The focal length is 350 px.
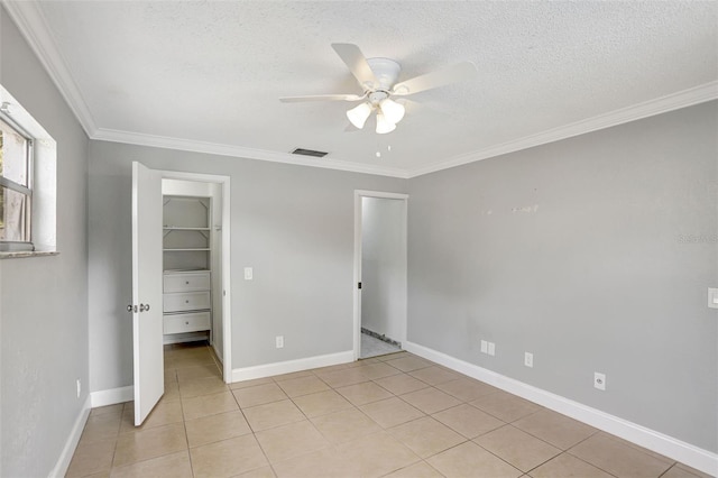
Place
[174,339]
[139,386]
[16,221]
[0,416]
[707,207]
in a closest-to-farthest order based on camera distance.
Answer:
[0,416], [16,221], [707,207], [139,386], [174,339]

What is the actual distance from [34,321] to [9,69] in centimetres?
114

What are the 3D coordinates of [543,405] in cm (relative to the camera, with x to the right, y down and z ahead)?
(162, 146, 311)

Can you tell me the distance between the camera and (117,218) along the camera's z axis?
3.15 m

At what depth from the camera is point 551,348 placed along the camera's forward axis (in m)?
3.07

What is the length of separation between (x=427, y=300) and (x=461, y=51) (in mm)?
3125

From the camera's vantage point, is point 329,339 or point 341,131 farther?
point 329,339

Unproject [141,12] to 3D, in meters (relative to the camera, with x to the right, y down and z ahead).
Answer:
(-0.92, -0.95, 1.50)

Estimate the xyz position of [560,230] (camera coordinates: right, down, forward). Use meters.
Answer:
(1.71, -0.07, 3.02)

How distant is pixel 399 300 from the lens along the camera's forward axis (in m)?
4.81

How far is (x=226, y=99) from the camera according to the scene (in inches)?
93.6

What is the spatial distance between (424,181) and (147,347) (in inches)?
135

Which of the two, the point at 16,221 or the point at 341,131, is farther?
the point at 341,131

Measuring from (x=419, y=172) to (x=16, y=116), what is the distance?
12.3ft

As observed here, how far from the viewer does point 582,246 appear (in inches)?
113

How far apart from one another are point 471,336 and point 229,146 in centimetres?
319

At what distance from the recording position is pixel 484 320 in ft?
12.0

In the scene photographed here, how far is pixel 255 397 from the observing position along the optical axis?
10.8ft

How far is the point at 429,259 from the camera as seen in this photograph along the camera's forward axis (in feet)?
14.4

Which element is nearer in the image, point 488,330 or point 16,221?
point 16,221

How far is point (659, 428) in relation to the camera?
2.43 m

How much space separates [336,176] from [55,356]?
2.99m

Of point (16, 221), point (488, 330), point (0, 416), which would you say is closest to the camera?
point (0, 416)
